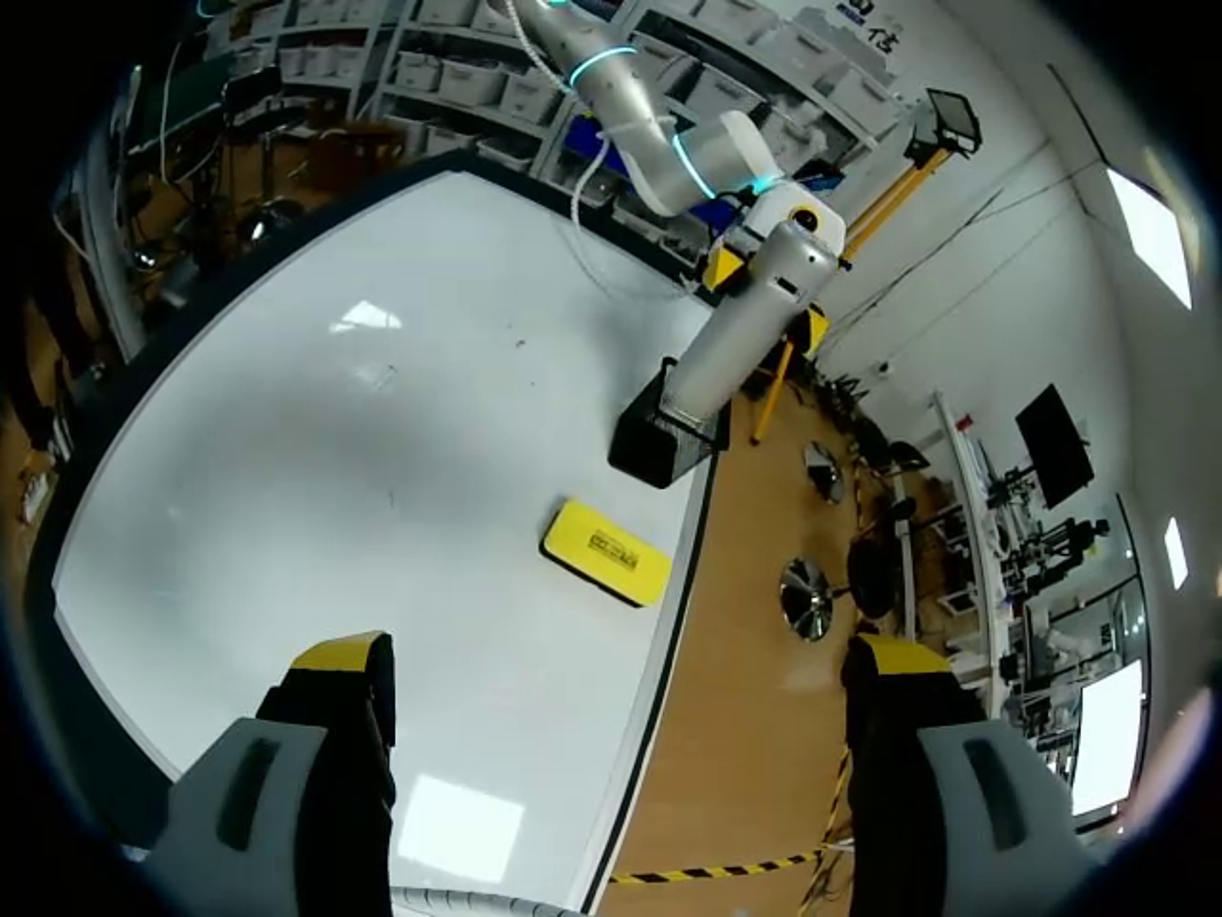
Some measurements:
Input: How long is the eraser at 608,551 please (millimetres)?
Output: 117 mm
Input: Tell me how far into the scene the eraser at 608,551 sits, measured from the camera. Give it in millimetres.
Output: 338 mm
